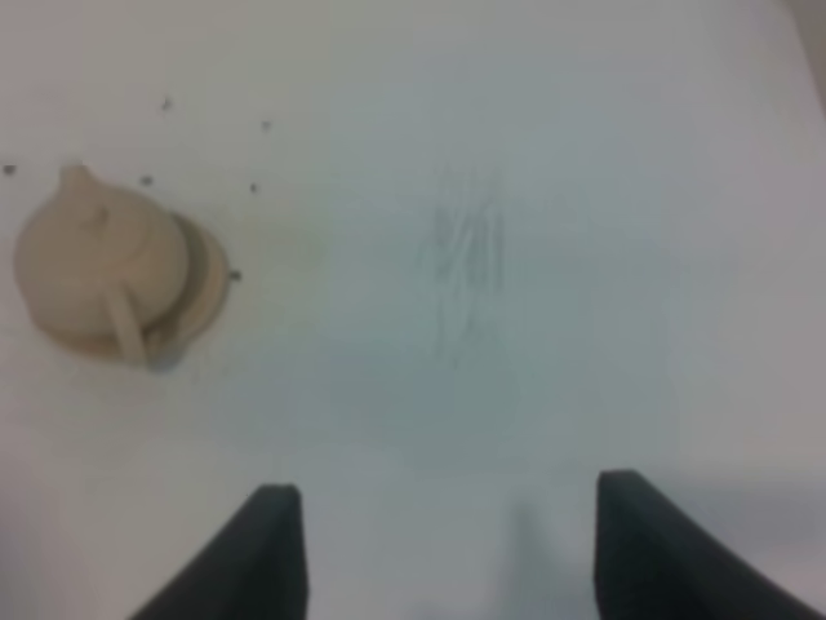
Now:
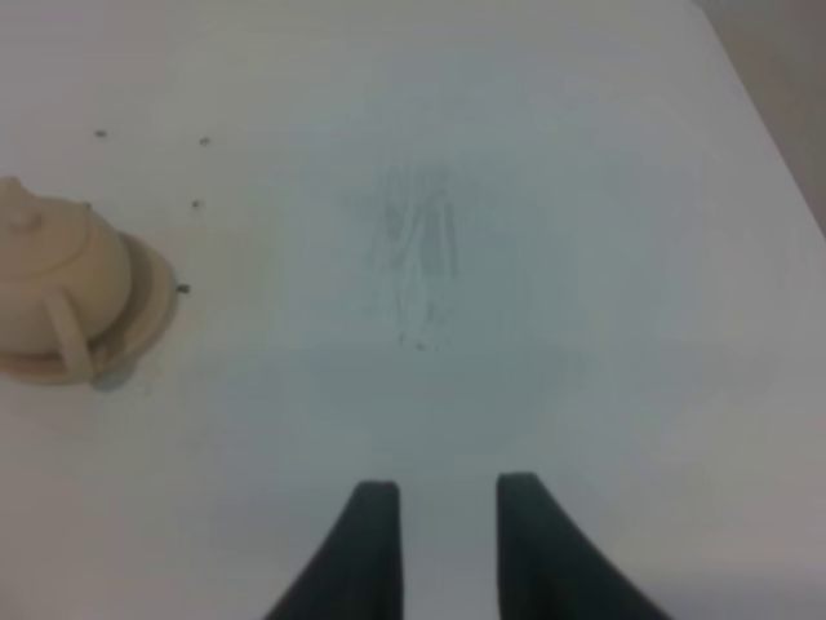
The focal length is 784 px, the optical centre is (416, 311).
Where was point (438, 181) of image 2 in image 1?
[490, 181]
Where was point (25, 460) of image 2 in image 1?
[81, 435]
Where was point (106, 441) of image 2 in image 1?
[155, 423]
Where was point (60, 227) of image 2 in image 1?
[123, 222]
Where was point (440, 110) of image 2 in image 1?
[501, 102]
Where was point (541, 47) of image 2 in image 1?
[612, 37]
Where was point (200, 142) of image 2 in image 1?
[261, 126]
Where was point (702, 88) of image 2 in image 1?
[774, 97]
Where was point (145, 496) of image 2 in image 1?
[188, 480]
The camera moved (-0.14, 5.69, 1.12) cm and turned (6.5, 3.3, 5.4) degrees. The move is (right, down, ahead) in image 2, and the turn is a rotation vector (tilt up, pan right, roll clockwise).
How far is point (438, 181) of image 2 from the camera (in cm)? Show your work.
In image 1: (490, 181)
Lens distortion: small
With the camera's turn undone = (490, 181) rotated by (-6.5, -3.3, -5.4) degrees = (436, 267)
Parallax in y = 267 − 181 = 86 px
Pixels from centre = 267 − 311 = -44 px
Depth = (focal length × move down − pixels from centre × move ahead) / parallax = (784 × 5.69 − (-44) × 1.12) / 86 = (4460.96 − (-49.28)) / 86 = 4510.24 / 86 = 52.4 cm
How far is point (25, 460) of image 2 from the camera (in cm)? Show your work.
In image 1: (81, 435)
Lens distortion: small
With the camera's turn undone = (81, 435) rotated by (-6.5, -3.3, -5.4) degrees = (34, 568)
Parallax in y = 568 − 460 = 108 px
Pixels from centre = 568 − 311 = 257 px
Depth = (focal length × move down − pixels from centre × move ahead) / parallax = (784 × 5.69 − 257 × 1.12) / 108 = (4460.96 − 287.84) / 108 = 4173.12 / 108 = 38.6 cm
